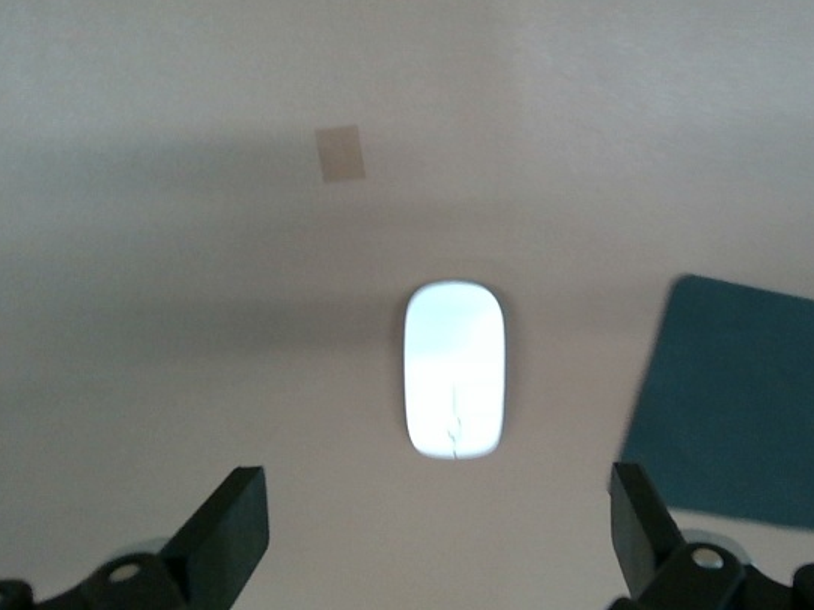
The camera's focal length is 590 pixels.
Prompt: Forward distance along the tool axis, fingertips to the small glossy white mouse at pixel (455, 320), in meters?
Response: 0.180 m

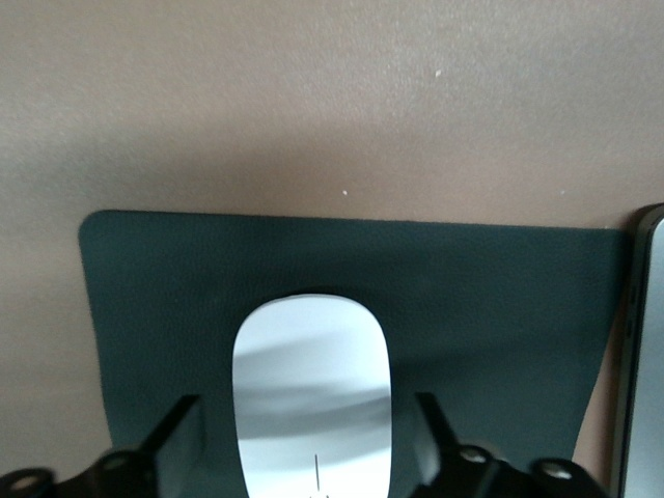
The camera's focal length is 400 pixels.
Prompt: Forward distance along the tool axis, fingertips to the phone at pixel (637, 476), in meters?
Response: 0.014 m

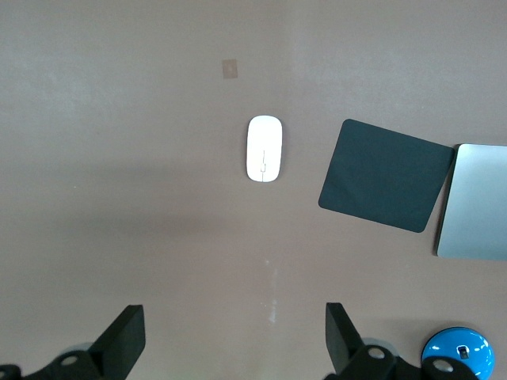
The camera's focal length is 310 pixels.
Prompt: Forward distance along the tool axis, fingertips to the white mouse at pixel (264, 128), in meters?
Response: 0.366 m

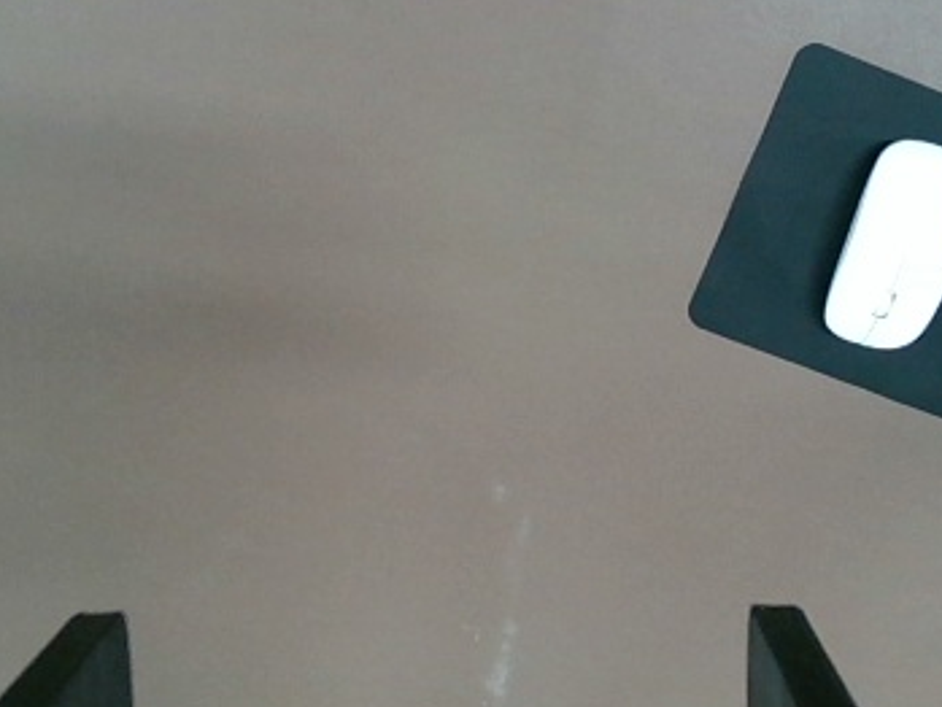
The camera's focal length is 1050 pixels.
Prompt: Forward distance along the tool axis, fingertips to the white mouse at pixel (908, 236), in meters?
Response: 0.375 m

